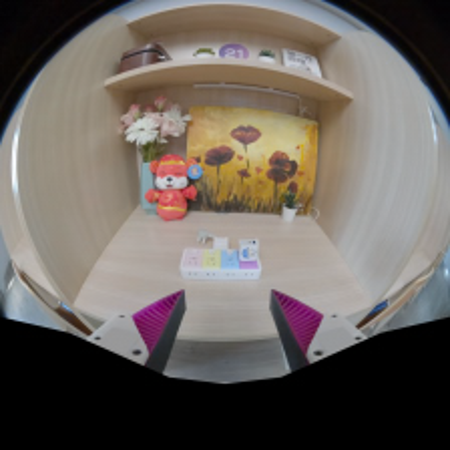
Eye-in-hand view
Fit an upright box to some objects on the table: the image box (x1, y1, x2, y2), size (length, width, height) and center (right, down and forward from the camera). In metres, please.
1. white power adapter: [239, 239, 259, 261], [0.041, 0.025, 0.085], [0.051, 0.077, 0.405] m

